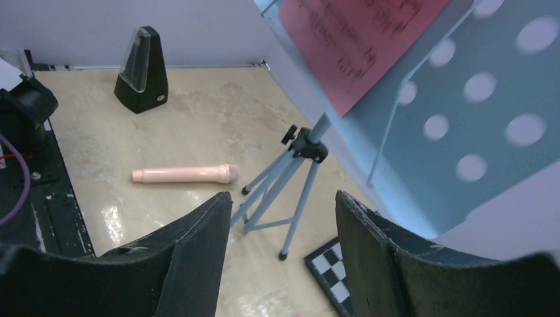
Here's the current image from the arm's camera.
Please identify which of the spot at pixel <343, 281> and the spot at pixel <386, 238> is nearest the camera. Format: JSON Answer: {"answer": "spot at pixel <386, 238>"}
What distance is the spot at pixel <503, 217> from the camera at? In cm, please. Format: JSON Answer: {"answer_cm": 66.1}
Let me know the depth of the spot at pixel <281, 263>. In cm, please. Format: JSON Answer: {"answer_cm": 64.4}
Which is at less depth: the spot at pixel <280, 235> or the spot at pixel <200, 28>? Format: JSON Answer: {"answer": "spot at pixel <280, 235>"}
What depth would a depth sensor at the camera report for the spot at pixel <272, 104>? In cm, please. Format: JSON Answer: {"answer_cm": 99.6}
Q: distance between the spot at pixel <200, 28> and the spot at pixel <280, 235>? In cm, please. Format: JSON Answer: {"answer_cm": 68.7}
